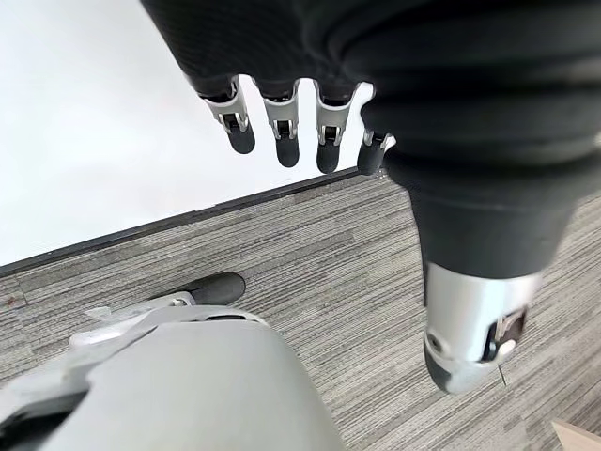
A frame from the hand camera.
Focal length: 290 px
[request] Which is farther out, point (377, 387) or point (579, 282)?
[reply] point (579, 282)
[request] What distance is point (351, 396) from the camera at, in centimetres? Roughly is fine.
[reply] 63
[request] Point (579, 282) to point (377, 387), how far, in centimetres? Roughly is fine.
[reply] 78
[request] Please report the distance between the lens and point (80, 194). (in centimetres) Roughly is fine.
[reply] 40
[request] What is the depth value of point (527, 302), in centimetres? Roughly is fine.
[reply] 8
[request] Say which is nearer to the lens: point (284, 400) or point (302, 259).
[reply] point (284, 400)
